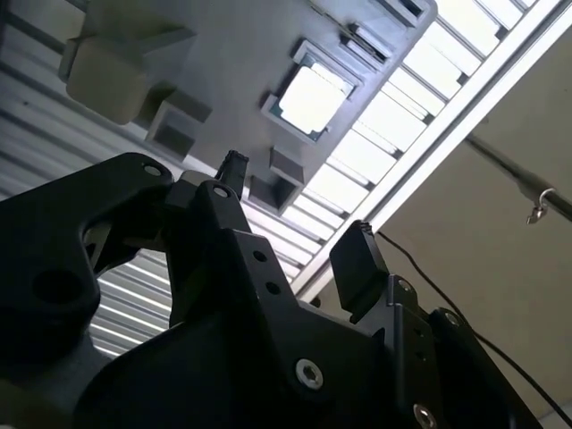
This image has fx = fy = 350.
Q1. Is it point column 512, row 279 or point column 433, row 406 that's closer to the camera?
1: point column 512, row 279 2: point column 433, row 406
A1. 2: point column 433, row 406

Q2. What distance is point column 510, row 176 from the camera at?
1: 9 cm 2: 28 cm 3: 51 cm 4: 16 cm
A2. 3: 51 cm

Q3. Is point column 340, row 263 in front of point column 415, row 222, as seen from the camera?
1: Yes 2: No
A3. 1: Yes

